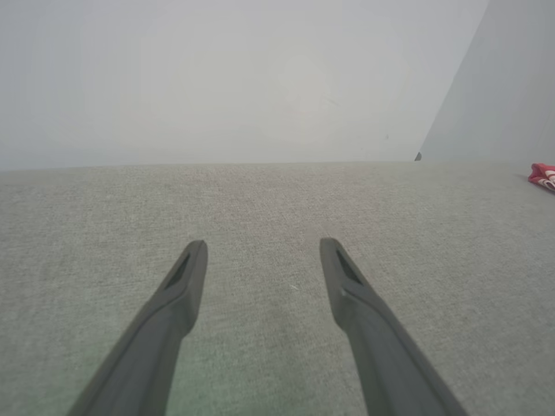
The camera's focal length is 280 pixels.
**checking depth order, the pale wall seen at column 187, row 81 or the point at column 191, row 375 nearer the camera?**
point at column 191, row 375

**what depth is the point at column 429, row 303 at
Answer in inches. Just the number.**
6.8

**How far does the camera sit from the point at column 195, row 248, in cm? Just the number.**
9.5

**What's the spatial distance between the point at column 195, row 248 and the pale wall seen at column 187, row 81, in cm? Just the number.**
39.3

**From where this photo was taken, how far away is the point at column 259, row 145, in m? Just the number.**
0.520

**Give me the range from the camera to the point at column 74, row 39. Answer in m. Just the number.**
0.336

